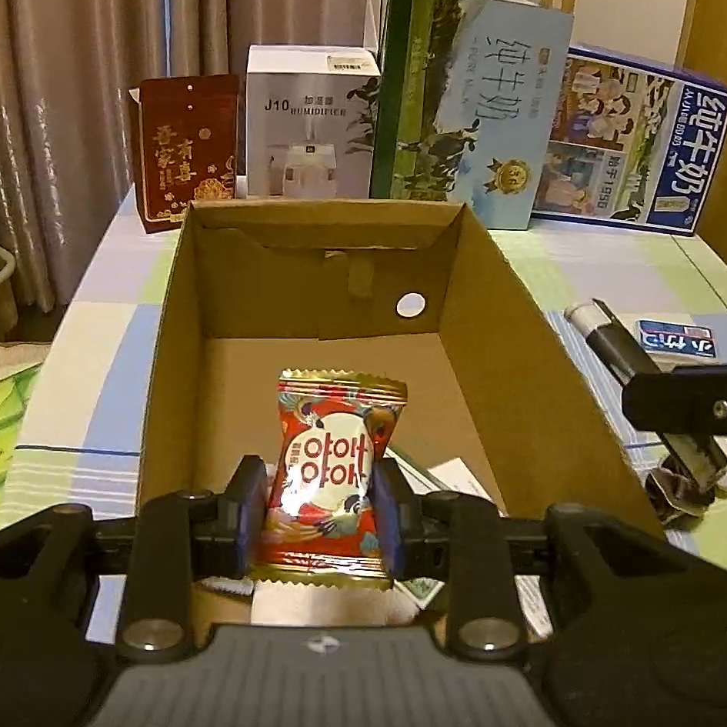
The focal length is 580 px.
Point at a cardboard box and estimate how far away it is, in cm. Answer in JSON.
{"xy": [308, 97], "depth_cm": 54.0}
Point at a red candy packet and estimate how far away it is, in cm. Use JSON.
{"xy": [338, 420], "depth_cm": 16.1}
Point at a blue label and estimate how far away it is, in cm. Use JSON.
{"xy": [659, 337], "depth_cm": 46.1}
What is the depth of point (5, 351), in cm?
81.9
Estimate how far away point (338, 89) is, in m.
0.538
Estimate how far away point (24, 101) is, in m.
1.331
